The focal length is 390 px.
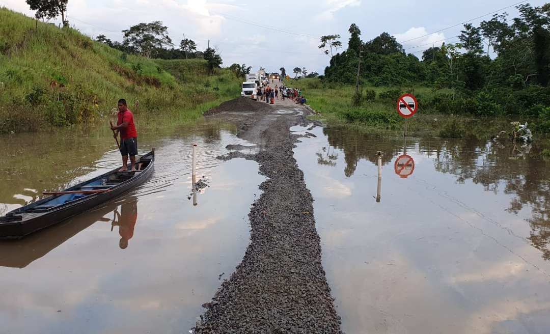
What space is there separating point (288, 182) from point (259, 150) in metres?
5.32

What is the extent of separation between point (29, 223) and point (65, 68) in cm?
2325

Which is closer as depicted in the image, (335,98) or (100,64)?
(100,64)

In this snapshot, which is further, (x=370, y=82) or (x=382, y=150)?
(x=370, y=82)

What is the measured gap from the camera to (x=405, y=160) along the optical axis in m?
13.7

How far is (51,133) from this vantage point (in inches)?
655

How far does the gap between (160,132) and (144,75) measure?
2222cm

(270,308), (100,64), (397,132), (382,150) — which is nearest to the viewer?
(270,308)

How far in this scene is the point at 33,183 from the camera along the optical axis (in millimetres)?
9617

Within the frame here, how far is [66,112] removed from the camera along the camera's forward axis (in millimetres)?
18875

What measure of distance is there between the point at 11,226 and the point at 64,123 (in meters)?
13.9

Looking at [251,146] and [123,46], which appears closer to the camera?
[251,146]

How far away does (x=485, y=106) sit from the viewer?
110ft

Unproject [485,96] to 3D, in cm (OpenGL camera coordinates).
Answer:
(1937, 646, -3619)

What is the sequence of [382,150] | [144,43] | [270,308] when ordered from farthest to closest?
[144,43]
[382,150]
[270,308]

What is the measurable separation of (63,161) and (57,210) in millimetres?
5940

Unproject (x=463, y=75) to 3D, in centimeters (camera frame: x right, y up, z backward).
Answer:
(2176, 1060, -4525)

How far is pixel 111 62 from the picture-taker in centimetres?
3566

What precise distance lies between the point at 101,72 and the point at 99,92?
720 cm

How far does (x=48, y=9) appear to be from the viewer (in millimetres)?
38281

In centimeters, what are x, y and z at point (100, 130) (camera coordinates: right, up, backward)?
(-831, 173, -1864)

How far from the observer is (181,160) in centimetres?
1309

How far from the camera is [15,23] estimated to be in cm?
2719
